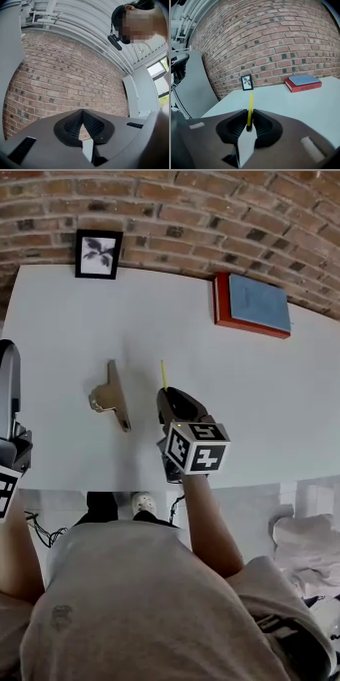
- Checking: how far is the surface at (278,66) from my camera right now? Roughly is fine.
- Approx. 39 cm.
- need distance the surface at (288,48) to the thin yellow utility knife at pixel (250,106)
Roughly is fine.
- Approx. 49 cm.
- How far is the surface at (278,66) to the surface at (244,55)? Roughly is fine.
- Approx. 32 cm.
